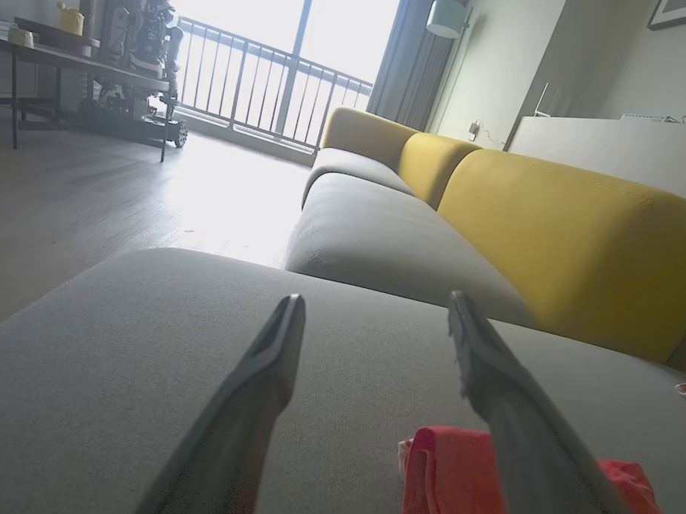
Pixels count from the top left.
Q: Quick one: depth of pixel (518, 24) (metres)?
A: 1.96 meters
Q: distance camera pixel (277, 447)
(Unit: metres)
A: 0.26 meters
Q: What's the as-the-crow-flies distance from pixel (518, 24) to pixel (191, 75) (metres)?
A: 2.79 meters
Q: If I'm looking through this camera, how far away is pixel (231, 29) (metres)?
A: 3.23 meters
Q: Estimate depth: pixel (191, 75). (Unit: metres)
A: 3.35 meters
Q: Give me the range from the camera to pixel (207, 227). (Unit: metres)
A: 1.52 meters
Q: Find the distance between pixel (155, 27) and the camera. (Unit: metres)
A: 2.31 meters
